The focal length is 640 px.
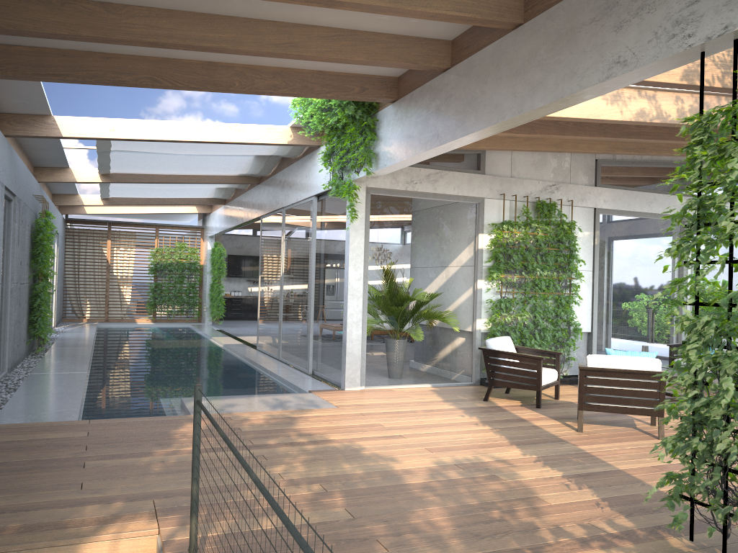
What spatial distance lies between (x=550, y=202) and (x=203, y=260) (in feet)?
45.7

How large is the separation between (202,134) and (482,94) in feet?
15.6

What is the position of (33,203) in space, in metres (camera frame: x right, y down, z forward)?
(-5.75, -1.25, 10.95)

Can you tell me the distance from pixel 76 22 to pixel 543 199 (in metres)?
6.70

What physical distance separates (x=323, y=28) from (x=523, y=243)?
4.69 meters

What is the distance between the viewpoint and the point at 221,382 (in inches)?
359

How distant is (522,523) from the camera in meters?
3.74

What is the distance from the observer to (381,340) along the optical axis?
8487 millimetres

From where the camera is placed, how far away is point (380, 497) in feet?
13.6

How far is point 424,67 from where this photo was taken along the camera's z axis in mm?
5911

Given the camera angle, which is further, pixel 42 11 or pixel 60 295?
pixel 60 295

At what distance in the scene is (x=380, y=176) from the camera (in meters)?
8.43

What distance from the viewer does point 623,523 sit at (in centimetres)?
381

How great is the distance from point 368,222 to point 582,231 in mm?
3308

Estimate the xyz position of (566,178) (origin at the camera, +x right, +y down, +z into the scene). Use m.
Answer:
(2.97, -1.48, 9.62)

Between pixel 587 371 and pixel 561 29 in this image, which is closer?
pixel 561 29

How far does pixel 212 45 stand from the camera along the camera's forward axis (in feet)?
16.8

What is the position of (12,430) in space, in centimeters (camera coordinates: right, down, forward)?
(-314, 135, 563)

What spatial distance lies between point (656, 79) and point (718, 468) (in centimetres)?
358

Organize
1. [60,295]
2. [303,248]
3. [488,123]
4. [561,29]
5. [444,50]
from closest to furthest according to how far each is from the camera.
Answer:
[561,29] → [488,123] → [444,50] → [303,248] → [60,295]

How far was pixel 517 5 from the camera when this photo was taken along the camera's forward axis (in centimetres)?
489

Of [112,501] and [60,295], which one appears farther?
[60,295]

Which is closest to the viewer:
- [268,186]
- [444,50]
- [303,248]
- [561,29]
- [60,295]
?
[561,29]
